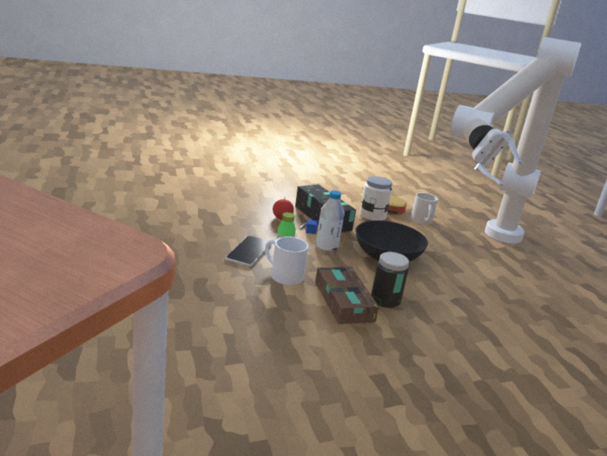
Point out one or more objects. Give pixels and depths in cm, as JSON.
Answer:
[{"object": "jar", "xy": [390, 280], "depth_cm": 125.3}, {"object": "bottle", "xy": [330, 225], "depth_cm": 145.3}, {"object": "phone", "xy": [247, 251], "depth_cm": 143.1}]

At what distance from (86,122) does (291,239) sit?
1332 millimetres

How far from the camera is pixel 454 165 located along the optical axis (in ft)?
7.925

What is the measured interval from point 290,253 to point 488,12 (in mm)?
1768

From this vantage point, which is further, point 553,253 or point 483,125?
point 553,253

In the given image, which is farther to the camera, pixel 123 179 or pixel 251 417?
pixel 123 179

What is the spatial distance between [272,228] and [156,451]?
109.1 centimetres

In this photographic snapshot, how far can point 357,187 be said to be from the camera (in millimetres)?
2003

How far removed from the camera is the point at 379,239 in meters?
1.584

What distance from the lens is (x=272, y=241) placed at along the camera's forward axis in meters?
1.353

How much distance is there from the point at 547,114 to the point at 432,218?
17.64 inches

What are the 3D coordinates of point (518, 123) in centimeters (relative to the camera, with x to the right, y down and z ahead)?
(97.4, -47.3, 254.6)

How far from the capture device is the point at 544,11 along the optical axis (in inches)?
93.37

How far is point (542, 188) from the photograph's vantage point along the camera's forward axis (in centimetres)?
228.5

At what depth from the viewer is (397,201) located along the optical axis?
5.984ft

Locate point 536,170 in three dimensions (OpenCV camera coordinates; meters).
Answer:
(0.685, -0.169, 1.657)

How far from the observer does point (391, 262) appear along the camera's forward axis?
124.9 centimetres

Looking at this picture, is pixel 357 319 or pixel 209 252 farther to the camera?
pixel 209 252
